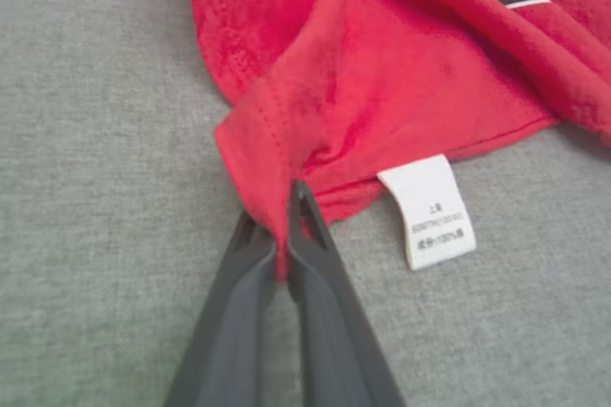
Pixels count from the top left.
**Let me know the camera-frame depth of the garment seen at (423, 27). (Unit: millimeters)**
About 178 millimeters from the camera.

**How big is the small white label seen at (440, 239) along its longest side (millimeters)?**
About 32 millimeters, I think.

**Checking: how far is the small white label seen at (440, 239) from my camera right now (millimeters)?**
Roughly 112 millimeters from the viewpoint.

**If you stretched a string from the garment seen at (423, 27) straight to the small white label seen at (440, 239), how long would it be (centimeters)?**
About 11.1 centimeters, straight-line.

